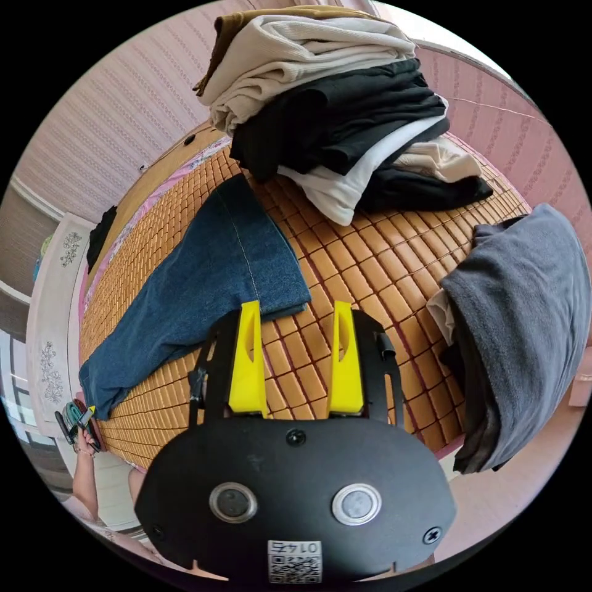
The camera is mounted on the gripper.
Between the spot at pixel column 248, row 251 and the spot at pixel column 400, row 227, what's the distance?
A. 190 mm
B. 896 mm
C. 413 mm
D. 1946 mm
A
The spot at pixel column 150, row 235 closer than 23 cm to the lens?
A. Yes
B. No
B
